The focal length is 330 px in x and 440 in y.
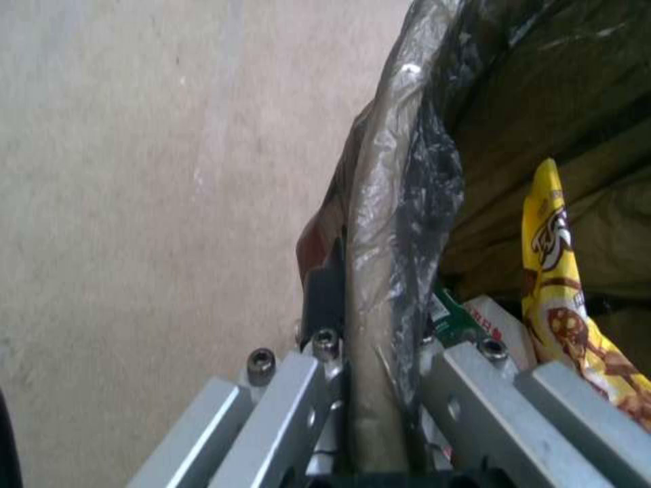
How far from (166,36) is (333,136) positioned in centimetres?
44.0

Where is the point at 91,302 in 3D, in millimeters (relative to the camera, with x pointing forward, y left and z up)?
(474, 338, -58)

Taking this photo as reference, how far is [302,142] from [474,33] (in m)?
0.496

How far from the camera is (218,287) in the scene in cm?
49.5

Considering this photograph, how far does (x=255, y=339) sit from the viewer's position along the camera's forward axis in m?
0.467

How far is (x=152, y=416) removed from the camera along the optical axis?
418 mm

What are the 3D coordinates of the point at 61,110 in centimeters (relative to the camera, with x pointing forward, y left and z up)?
(62.7, 50.6, 20.1)

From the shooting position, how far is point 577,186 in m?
0.213

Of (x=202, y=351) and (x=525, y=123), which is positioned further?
(x=202, y=351)

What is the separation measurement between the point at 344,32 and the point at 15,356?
74.8 cm

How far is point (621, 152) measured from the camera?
0.639 ft

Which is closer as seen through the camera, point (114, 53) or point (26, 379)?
point (26, 379)

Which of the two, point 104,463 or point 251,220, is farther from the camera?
point 251,220

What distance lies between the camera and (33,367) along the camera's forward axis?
0.434 m

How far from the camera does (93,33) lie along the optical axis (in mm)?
731

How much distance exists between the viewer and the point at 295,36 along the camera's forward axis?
2.490ft

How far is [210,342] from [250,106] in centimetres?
36.5
